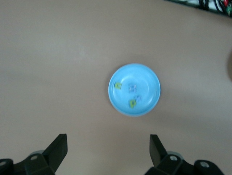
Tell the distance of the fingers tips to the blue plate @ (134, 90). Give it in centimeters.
40.7 centimeters.
